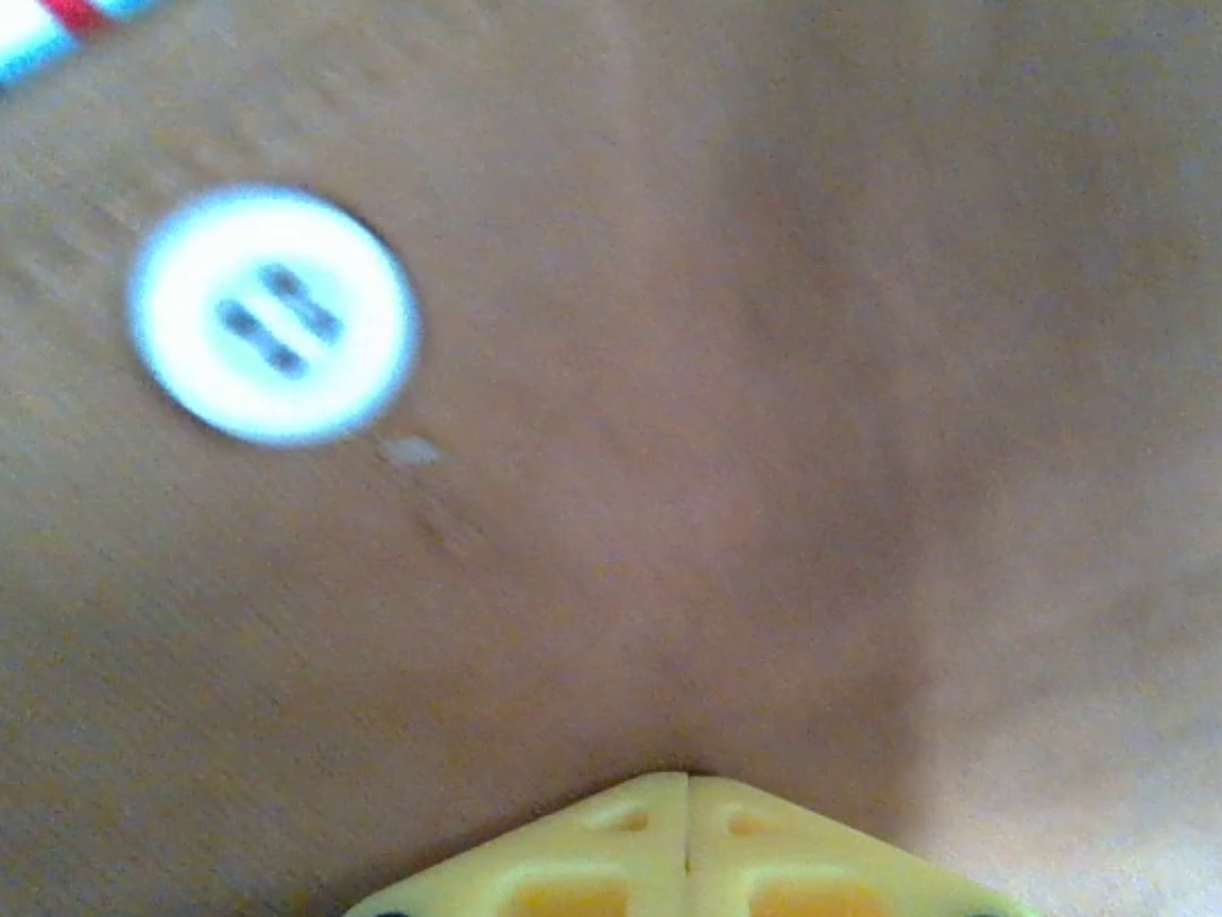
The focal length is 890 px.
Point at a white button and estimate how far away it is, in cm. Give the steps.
Location: (272, 309)
Edges: (184, 405), (361, 227)
Size in pixels = √((361 − 184)² + (405 − 227)²) = 251 px
True size ≈ 2.1 cm
Distance = focal length × true size / size in pixels = 890 × 2.1 / 251 = 7.4 cm
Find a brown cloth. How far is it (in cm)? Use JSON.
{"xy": [910, 404], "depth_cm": 9.8}
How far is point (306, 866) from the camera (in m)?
0.084
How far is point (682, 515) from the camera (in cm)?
9.1
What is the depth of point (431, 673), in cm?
8.5
